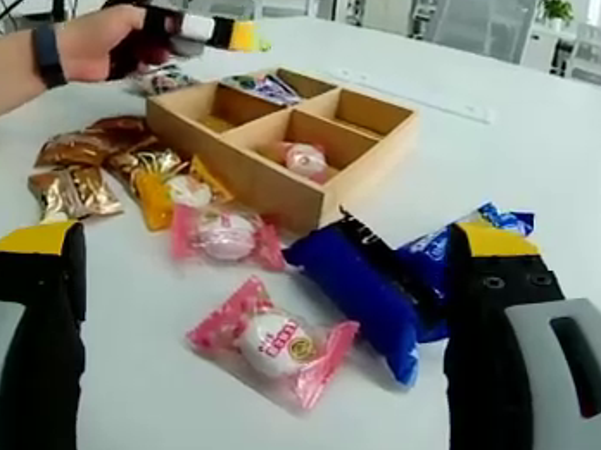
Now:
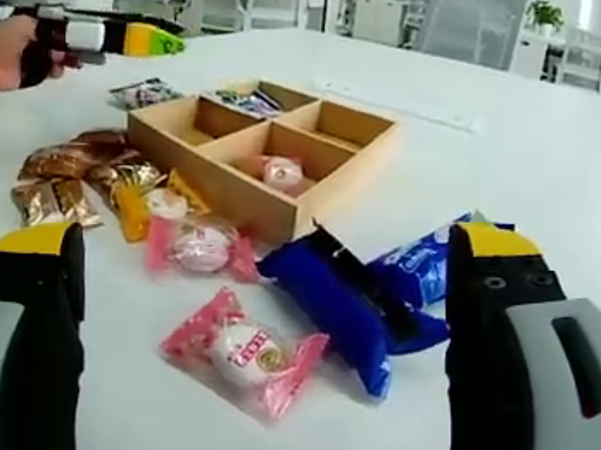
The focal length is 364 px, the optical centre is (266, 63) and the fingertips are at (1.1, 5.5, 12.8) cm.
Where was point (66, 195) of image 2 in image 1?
[85, 182]
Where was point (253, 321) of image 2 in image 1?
[282, 310]
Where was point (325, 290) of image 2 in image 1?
[353, 278]
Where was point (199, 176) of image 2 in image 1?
[222, 163]
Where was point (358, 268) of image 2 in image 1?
[388, 254]
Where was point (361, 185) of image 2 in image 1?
[383, 173]
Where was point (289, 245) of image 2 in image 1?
[316, 233]
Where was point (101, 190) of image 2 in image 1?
[120, 177]
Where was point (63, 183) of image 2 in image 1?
[81, 170]
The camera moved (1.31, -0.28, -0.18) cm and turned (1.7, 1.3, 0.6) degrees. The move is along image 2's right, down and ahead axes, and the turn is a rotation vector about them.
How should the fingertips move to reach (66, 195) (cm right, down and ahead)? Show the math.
Same point in image 1: (85, 182)
Lens distortion: too large to triangulate
Estimated depth ≈ 24.0 cm
Right of the camera ≈ -15.7 cm
Down from the camera ≈ 10.4 cm
Offset = (right, down, depth) - fingertips = (-15.7, 10.4, 24.0) - (1.1, 5.5, 12.8) = (-16.8, 4.9, 11.2) cm
Between the fingers? no
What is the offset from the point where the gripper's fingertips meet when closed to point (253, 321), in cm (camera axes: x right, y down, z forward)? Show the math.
Same point in image 1: (282, 310)
Lens distortion: too large to triangulate
Estimated depth ≈ 15.4 cm
Right of the camera ≈ -0.7 cm
Down from the camera ≈ 13.5 cm
Offset = (right, down, depth) - fingertips = (-0.7, 13.5, 15.4) - (1.1, 5.5, 12.8) = (-1.8, 8.0, 2.6) cm
Between the fingers? no
